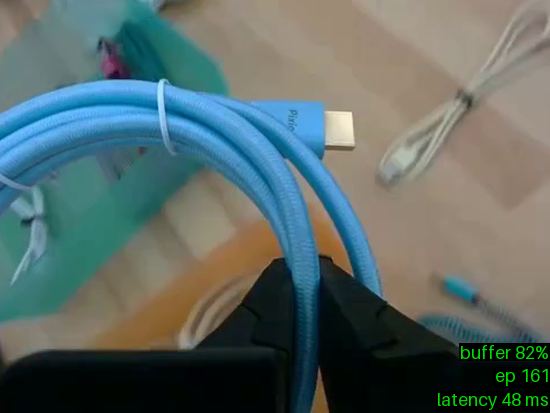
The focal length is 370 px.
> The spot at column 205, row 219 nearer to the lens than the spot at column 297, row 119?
no
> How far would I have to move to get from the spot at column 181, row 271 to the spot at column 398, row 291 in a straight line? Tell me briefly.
That's roughly 16.2 cm.
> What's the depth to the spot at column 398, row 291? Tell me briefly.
The spot at column 398, row 291 sits about 25.0 cm away.
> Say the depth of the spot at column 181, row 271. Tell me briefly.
It's roughly 29.0 cm from the lens.
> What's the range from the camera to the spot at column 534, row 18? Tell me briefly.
The camera is 27.7 cm from the spot at column 534, row 18.
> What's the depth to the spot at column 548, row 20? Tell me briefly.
27.4 cm or so.
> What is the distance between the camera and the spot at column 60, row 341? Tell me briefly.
The spot at column 60, row 341 sits about 29.8 cm away.
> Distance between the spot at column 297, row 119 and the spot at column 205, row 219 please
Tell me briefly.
Roughly 19.9 cm in a straight line.
